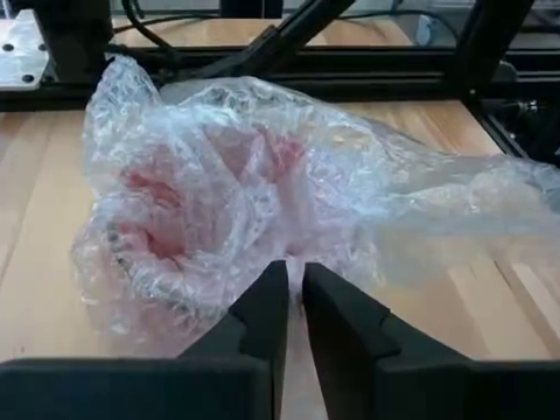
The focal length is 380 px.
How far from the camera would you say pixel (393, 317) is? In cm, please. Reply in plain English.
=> As far as I can tell, pixel (393, 317) is 7.3 centimeters from the camera.
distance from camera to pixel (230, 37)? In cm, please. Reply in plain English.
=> Pixel (230, 37) sits 42.7 centimeters from the camera.
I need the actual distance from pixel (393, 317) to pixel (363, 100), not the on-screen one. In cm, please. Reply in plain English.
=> The segment joining pixel (393, 317) and pixel (363, 100) has a length of 32.9 centimeters.
